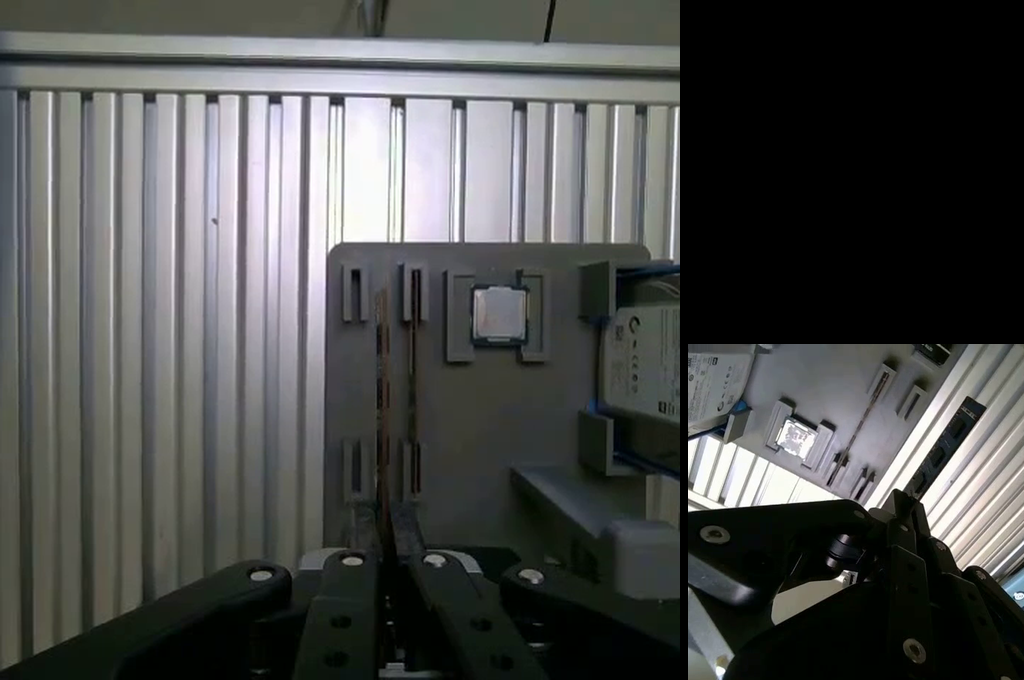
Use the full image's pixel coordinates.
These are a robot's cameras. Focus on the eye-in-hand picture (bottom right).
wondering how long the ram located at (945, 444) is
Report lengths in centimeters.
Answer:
5.4cm
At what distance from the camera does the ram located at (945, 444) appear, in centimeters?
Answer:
14.3cm
